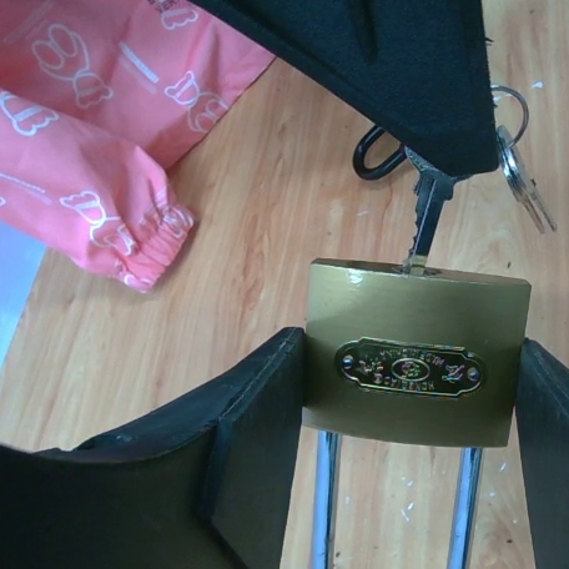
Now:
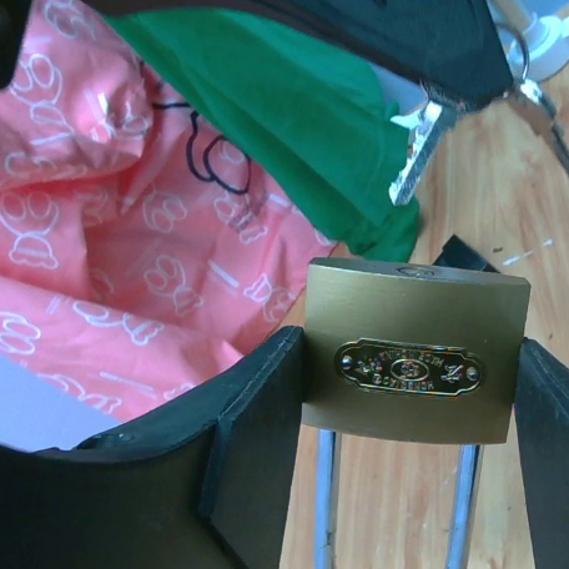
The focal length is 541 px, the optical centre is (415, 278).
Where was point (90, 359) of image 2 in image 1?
out of view
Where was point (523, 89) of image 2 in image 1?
out of view
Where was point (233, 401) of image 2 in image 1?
on the gripper
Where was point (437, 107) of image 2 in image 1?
moved
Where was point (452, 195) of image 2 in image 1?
hidden
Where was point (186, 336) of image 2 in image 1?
[88, 133]
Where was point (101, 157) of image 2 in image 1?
out of view
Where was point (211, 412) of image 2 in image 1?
on the gripper
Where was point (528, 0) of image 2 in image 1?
out of view
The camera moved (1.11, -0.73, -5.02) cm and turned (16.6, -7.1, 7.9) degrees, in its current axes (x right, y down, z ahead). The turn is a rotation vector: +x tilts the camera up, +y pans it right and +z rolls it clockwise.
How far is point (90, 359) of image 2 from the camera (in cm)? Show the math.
Same point in image 1: out of view, so can't triangulate
Depth by eye ≈ 42.9 cm
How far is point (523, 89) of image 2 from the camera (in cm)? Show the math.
Same point in image 1: out of view, so can't triangulate
Depth by eye ≈ 14.0 cm
